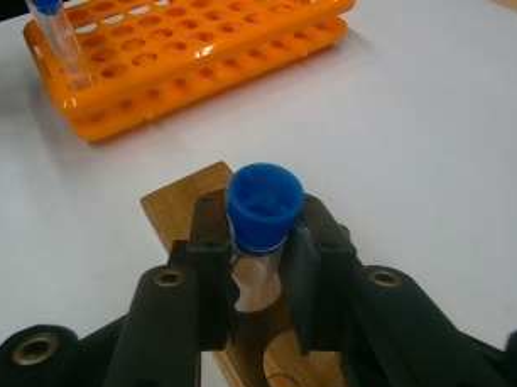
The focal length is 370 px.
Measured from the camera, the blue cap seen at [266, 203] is 7.7 centimeters away.
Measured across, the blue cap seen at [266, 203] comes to 1.4 centimeters.
